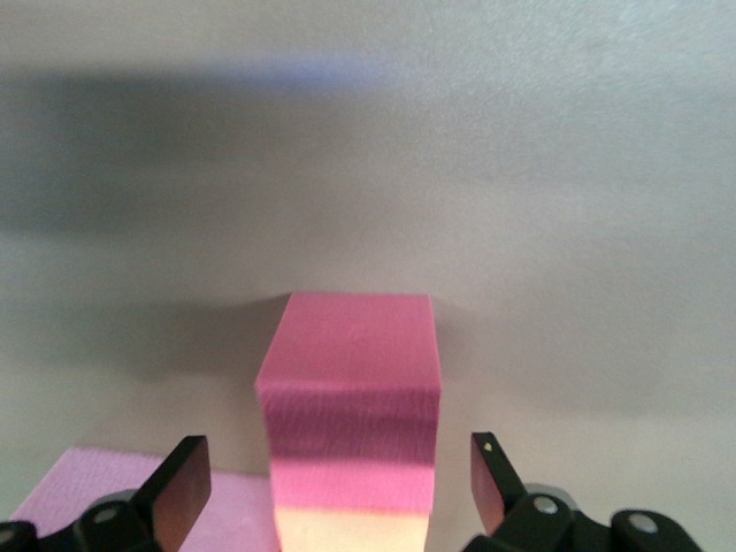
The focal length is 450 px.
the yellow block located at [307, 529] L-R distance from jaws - Left: 0.5 in
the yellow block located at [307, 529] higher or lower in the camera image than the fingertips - Lower
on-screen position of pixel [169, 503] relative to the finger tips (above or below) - Below
